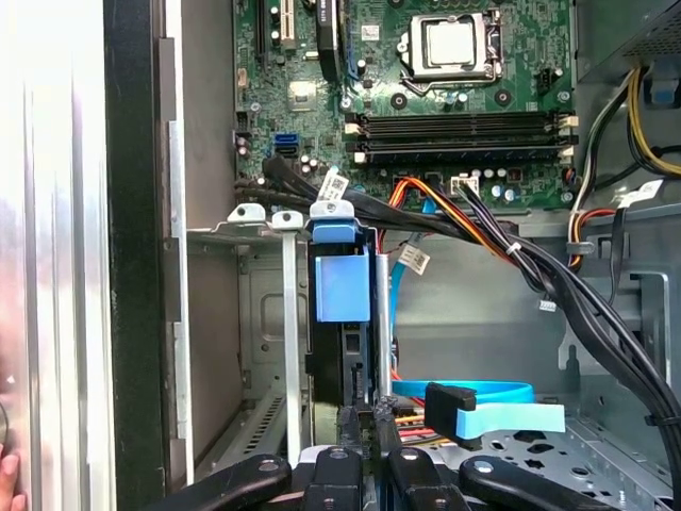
lens-to-disk at 343,362 distance (inches)	6.8
viewer distance to the spot at pixel 52,313 (inches)	13.1
the spot at pixel 209,92 observed depth (inches)	10.0
distance the spot at pixel 608,129 to the disk at 343,362 (inches)	10.7
the spot at pixel 84,224 camera range (inches)	13.1
the spot at pixel 497,243 / the spot at pixel 510,457 distance (inches)	5.0
which nearer the spot at pixel 608,129 vs the spot at pixel 497,243	spot at pixel 497,243
